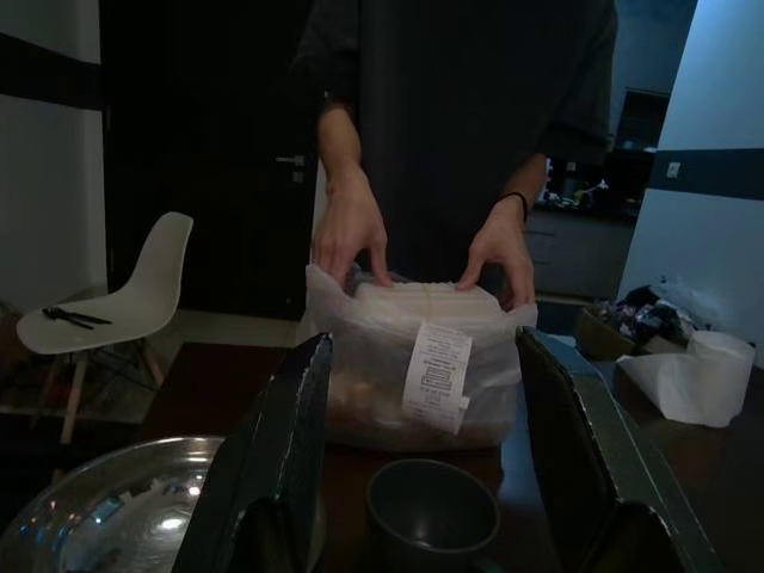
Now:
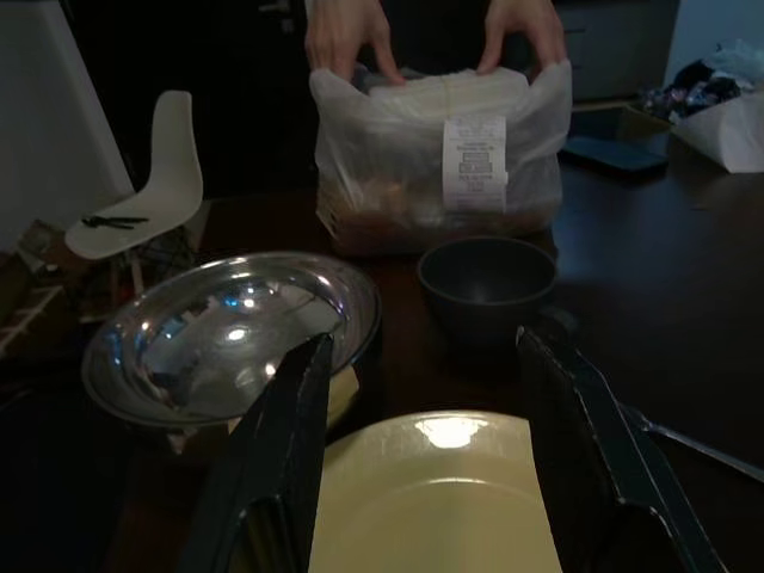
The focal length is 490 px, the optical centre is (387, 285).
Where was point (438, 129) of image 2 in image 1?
[411, 340]
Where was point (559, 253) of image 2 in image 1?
[504, 476]
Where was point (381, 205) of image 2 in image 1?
[346, 400]
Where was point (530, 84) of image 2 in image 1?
[501, 311]
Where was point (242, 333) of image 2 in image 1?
[179, 522]
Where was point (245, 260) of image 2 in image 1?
[203, 441]
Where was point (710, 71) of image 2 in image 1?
[656, 297]
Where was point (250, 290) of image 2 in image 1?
[199, 477]
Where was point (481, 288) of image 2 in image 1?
[424, 512]
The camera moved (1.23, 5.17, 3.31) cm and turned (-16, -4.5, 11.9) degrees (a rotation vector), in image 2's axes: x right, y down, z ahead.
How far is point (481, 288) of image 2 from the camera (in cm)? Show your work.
In image 1: (424, 512)
Lens distortion: small
Corrected for the turn = (424, 512) rotated by (16, 4.5, -11.9) degrees = (488, 349)
Shift in y = 349 − 288 = 61 px
Pixels from centre = 349 − 285 = 64 px
Depth = (focal length × move down − pixels from centre × move ahead) / shift = (490 × 5.17 − 64 × 3.31) / 61 = (2533.3 − 211.84) / 61 = 2321.46 / 61 = 38.1 cm
